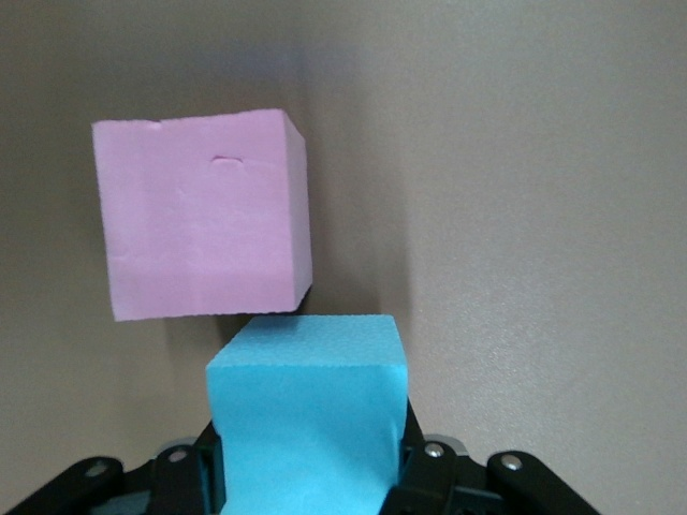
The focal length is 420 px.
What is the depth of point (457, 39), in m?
0.173
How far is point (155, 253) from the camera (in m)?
0.129
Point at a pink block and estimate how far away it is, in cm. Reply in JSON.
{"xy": [199, 225], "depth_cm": 12.8}
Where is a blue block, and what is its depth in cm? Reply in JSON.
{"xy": [306, 408], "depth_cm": 11.6}
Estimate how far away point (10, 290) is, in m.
0.199
